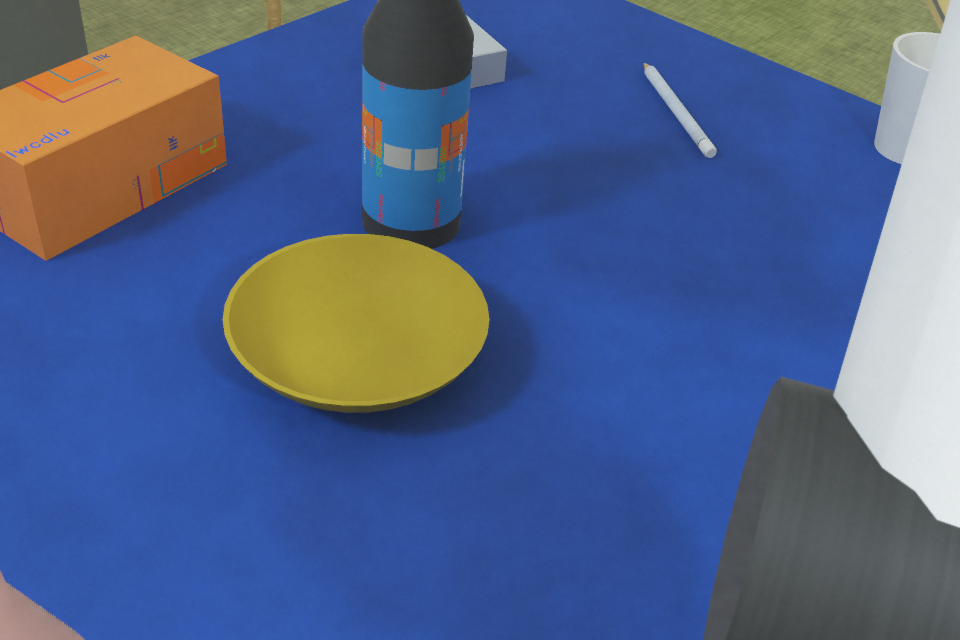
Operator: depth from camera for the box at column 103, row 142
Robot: 61.3 cm
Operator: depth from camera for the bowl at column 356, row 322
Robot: 59.2 cm
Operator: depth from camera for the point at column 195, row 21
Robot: 232.2 cm
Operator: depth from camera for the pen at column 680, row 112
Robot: 78.6 cm
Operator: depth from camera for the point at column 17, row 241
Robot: 62.8 cm
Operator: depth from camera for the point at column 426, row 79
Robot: 57.7 cm
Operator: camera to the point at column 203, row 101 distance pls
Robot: 66.3 cm
